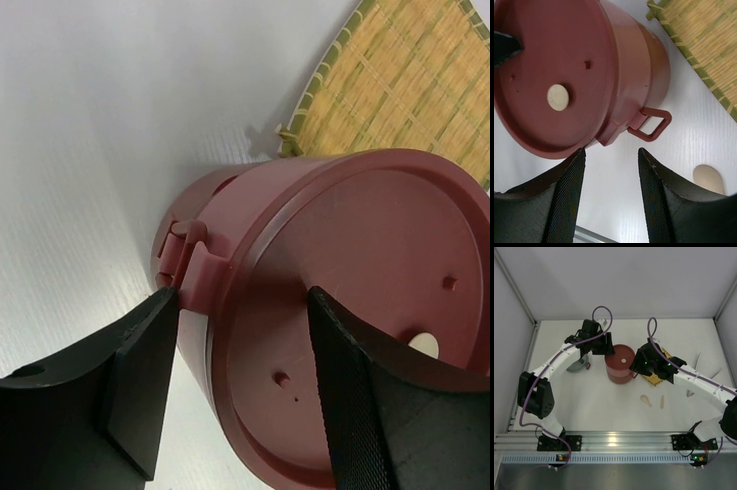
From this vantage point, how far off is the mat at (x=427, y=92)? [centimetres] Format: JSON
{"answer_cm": 34.6}

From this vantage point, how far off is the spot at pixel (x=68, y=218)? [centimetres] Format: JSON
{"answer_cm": 26.0}

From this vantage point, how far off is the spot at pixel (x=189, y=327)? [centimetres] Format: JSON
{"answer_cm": 15.6}

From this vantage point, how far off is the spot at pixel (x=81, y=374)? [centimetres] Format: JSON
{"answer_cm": 7.0}

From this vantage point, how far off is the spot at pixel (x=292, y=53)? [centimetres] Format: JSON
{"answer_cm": 29.9}

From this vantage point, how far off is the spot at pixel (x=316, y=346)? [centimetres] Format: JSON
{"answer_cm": 13.4}

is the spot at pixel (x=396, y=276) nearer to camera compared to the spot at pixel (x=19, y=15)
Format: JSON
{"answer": true}

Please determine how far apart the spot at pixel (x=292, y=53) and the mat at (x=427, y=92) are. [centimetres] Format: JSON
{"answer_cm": 13.1}

